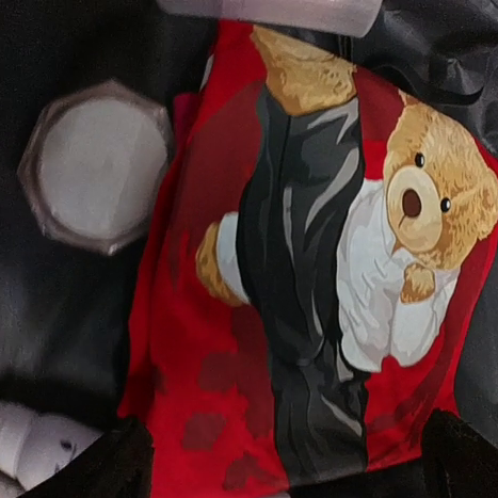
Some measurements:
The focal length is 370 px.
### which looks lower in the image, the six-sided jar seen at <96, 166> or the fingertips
the fingertips

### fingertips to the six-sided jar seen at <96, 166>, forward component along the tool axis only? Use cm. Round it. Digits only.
6

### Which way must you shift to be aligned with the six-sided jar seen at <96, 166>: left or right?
left

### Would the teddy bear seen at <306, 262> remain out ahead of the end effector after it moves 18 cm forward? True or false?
false

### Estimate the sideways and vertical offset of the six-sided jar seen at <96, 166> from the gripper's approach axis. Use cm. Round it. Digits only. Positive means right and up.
-7, 6

